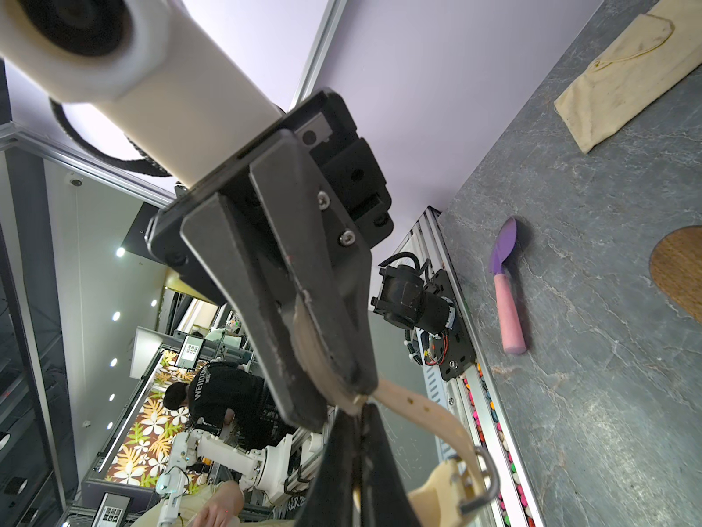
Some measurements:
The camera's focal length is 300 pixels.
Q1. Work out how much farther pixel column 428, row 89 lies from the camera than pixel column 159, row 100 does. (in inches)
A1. 19.0 in

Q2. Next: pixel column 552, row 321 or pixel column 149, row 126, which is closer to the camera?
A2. Pixel column 149, row 126

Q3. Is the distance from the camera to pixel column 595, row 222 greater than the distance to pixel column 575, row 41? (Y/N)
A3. N

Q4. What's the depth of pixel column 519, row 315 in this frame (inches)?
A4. 15.7 in

